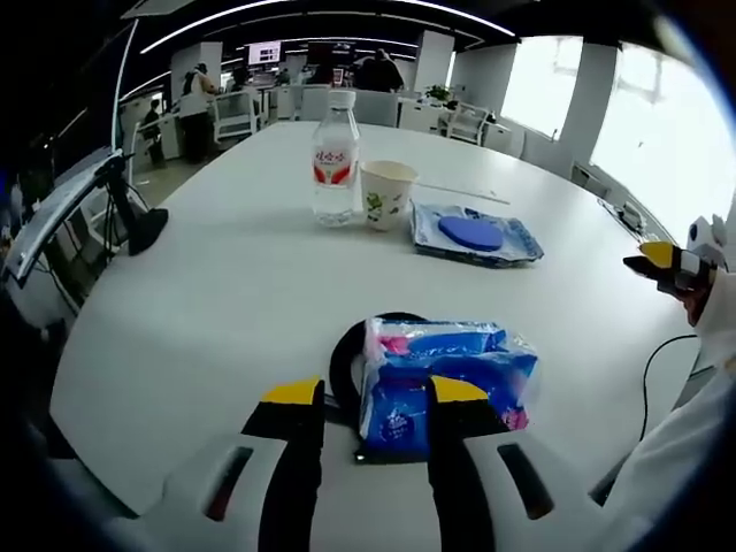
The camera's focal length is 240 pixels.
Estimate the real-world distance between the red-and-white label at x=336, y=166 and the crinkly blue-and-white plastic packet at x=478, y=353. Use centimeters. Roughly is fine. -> Looks like 24 centimeters.
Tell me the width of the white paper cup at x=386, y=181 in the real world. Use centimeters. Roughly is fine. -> About 6 centimeters, judging by the image.
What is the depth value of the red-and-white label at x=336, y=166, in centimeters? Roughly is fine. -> I'd say 25 centimeters.
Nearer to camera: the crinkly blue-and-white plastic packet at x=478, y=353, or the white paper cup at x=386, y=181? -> The crinkly blue-and-white plastic packet is in front.
